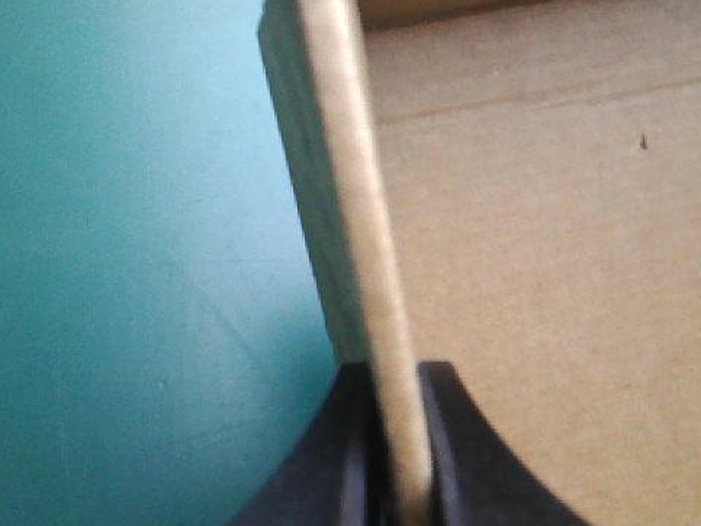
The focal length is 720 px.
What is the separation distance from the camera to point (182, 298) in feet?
1.061

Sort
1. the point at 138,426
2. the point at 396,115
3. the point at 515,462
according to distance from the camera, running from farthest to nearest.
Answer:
the point at 138,426 > the point at 396,115 > the point at 515,462

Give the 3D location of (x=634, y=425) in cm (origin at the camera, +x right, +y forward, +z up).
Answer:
(7.3, 18.3, -4.1)

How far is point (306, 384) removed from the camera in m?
0.318

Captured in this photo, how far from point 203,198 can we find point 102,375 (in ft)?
0.292

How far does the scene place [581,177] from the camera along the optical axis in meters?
0.183

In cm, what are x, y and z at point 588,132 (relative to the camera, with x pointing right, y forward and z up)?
(6.2, 18.3, 3.4)

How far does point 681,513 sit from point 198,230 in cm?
22.9

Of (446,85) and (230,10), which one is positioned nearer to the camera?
(446,85)

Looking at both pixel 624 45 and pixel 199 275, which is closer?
pixel 624 45

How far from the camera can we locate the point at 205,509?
29.9cm

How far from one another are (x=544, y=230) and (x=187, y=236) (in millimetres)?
194

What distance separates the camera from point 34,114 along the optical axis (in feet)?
1.120

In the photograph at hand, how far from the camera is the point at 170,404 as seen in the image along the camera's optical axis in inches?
12.18

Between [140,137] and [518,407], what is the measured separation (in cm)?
23.5

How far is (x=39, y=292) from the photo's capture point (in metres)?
0.317

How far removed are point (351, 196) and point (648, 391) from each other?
130mm

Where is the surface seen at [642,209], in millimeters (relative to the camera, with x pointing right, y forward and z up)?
(76, 183, 14)

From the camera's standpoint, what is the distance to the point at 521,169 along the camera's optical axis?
18.3 centimetres

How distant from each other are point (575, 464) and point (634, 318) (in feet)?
0.131

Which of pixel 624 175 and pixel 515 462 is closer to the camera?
pixel 515 462

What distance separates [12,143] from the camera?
0.336 meters

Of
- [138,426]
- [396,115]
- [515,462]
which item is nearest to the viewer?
[515,462]
